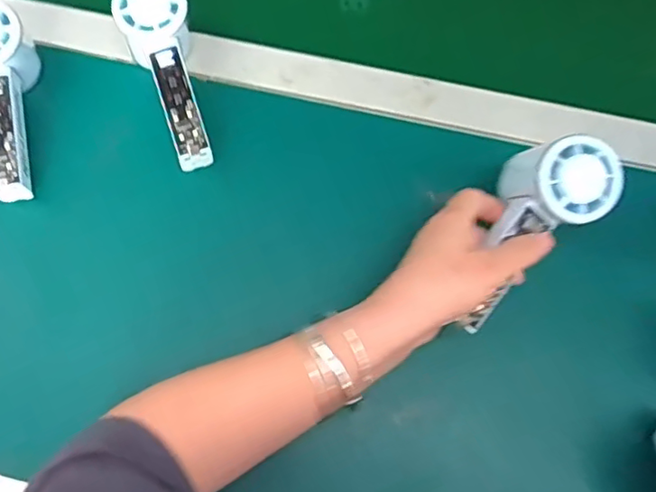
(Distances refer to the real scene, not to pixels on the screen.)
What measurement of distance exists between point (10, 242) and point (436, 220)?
1.165 feet

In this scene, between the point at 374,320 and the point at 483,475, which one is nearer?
the point at 374,320

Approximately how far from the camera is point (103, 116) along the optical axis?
49.8 cm

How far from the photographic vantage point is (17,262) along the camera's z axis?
1.588ft

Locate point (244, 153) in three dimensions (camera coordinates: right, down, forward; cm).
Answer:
(-7.9, -8.2, 52.7)

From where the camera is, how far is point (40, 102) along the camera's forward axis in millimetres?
484

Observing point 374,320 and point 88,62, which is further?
point 88,62

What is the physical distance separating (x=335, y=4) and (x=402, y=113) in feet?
0.475

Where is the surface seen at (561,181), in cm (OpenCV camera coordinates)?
(14.9, -4.2, 41.2)

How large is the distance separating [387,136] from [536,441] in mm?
267

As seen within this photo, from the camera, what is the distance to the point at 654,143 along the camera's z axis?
20.98 inches

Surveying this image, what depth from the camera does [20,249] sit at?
48.4cm

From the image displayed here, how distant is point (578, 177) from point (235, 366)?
0.258m

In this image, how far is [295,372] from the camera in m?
0.359

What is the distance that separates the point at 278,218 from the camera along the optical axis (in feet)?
1.784

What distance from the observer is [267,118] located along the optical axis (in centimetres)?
51.7

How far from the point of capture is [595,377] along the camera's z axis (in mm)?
480

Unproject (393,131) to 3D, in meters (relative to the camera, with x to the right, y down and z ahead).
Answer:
(0.052, -0.096, 0.515)

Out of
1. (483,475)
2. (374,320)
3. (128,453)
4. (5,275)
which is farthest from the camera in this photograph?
(5,275)

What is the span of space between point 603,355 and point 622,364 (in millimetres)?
14

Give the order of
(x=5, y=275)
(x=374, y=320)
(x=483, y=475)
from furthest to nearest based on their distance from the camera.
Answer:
(x=5, y=275)
(x=483, y=475)
(x=374, y=320)

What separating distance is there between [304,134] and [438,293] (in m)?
0.213

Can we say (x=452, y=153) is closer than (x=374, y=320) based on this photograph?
No
